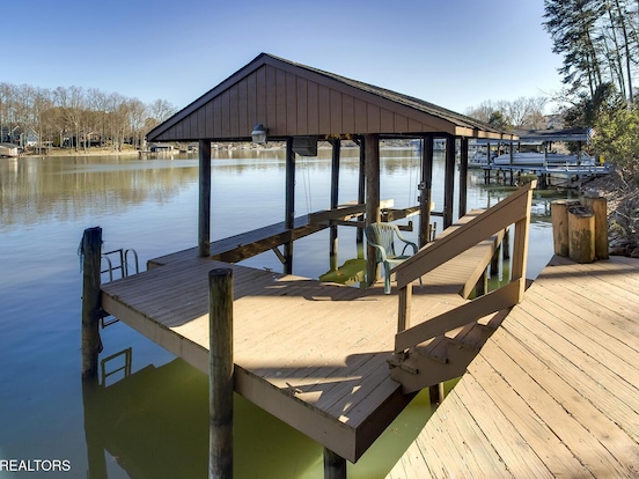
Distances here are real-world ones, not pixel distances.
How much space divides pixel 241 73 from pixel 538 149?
52237 millimetres

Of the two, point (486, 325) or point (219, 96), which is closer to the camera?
point (486, 325)

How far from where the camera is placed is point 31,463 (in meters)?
5.07

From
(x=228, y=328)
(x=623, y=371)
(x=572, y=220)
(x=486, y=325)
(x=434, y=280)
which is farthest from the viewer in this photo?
(x=434, y=280)

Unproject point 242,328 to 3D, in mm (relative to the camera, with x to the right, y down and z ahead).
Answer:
(-862, 997, 4884)

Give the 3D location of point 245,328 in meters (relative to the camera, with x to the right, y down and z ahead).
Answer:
(-0.82, 1.00, 4.88)

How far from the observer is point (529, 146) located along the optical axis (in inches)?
1988

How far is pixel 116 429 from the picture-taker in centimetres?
571

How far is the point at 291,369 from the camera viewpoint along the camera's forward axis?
392cm

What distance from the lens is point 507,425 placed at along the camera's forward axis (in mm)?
2007

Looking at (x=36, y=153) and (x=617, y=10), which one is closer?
(x=617, y=10)

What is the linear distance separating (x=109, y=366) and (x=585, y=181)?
28023 millimetres

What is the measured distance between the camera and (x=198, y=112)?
26.7ft

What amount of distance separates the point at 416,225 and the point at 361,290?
13.7 m

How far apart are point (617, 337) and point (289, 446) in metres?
3.57

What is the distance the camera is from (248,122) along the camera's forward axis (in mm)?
7565

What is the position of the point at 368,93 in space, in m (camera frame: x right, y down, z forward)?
(0.68, -2.02, 5.94)

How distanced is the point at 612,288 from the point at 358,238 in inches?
433

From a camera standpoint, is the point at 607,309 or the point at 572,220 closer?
the point at 607,309

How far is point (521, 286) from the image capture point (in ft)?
8.76

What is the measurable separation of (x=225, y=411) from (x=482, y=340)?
240 centimetres

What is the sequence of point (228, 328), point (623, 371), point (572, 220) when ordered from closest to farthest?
point (623, 371) → point (228, 328) → point (572, 220)

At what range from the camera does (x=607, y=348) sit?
2757 mm
